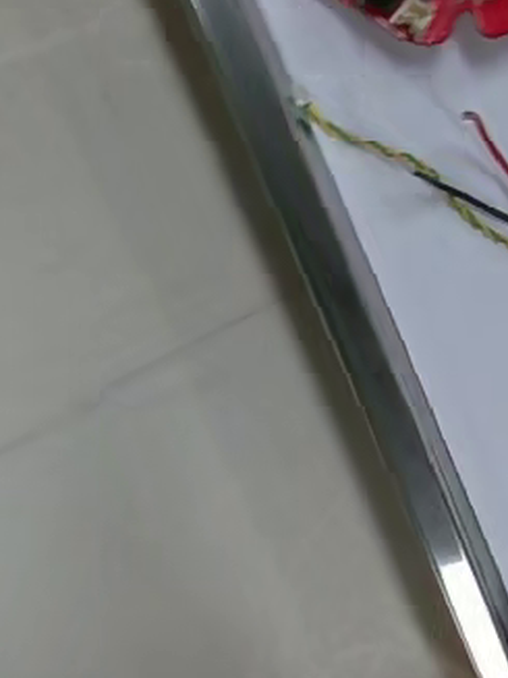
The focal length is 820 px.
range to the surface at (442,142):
0.247 m.
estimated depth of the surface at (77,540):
0.245 m.
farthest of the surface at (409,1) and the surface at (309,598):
The surface at (309,598).
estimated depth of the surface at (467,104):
0.247 m.
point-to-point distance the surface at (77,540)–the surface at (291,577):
0.069 m.
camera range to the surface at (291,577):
0.259 m.
